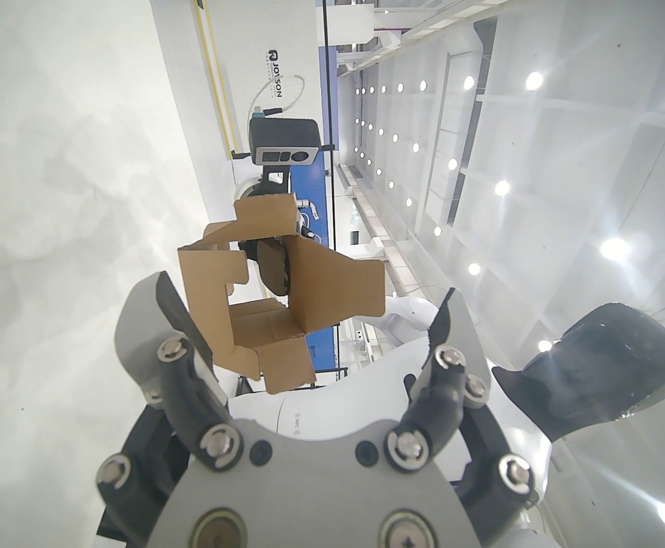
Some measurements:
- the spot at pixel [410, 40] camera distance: 4707 millimeters
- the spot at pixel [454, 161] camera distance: 4575 millimeters
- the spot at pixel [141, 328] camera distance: 84 millimeters
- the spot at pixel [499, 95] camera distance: 3558 millimeters
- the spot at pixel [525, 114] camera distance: 3284 millimeters
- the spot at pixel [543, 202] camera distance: 3271 millimeters
